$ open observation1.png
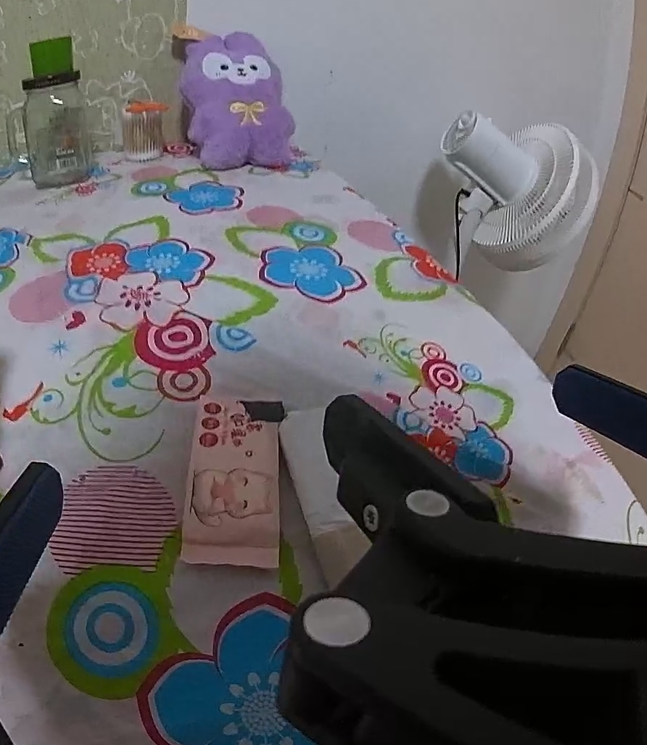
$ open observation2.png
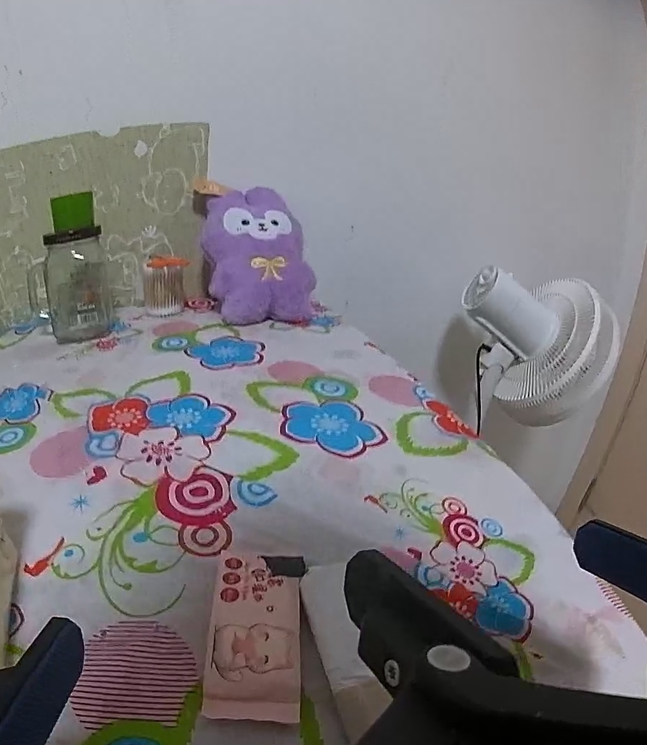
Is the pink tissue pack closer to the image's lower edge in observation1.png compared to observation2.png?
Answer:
no
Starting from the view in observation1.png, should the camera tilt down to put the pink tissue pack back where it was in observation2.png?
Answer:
no
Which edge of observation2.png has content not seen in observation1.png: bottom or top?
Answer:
top
